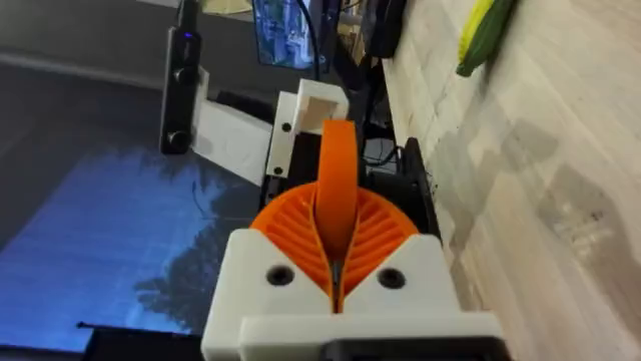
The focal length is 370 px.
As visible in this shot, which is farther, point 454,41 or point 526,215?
point 454,41

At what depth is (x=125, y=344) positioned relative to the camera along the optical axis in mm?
1541

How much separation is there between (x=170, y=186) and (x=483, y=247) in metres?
2.404

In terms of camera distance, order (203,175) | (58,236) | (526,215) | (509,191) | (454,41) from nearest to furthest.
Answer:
(526,215) → (509,191) → (454,41) → (58,236) → (203,175)

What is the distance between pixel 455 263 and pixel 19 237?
2574 mm

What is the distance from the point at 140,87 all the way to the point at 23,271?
60.20 inches

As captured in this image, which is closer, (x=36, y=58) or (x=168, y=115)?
(x=168, y=115)

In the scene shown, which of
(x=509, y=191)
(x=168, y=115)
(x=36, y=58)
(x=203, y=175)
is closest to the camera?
(x=509, y=191)

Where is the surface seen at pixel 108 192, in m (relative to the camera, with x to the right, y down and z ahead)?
(-1.378, 0.109, 2.334)

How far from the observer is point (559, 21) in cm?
27.0

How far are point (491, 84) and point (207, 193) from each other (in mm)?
2310

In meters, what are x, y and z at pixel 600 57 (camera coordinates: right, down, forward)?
(0.171, -0.073, 0.227)

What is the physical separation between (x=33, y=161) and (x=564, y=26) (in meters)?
2.990

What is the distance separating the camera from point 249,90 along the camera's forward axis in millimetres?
2946

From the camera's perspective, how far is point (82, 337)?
1845mm

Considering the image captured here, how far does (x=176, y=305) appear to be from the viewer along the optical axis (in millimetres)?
2032

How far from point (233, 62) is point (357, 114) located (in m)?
2.083

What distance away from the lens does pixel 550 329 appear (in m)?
0.232

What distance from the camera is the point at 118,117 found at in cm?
270.1

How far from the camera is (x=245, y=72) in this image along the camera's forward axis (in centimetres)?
285.1

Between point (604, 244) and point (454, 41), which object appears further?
point (454, 41)

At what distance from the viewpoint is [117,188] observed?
2358 mm

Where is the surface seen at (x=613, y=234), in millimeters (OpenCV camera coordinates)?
(157, 32, 199)
